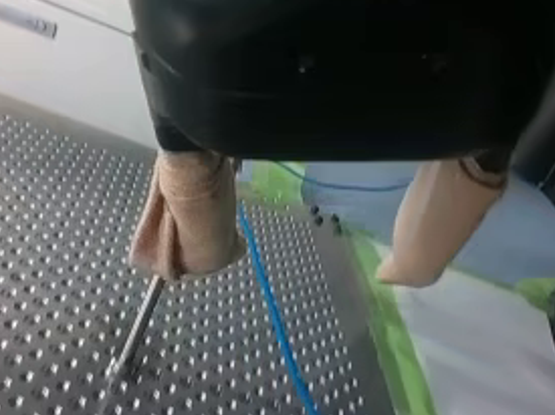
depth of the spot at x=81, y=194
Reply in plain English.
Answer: About 0.553 metres from the camera.
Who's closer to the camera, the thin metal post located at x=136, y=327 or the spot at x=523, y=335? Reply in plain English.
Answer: The thin metal post located at x=136, y=327, by the look of it.
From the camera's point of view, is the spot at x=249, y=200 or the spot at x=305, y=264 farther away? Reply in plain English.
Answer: The spot at x=249, y=200.
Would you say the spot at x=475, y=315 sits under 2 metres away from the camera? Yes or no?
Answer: Yes
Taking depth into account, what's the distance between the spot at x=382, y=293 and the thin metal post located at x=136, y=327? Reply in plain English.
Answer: Close to 0.328 metres.
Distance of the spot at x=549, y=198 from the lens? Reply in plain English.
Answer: The depth is 1.221 metres.
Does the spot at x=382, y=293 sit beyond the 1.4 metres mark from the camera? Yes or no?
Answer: No
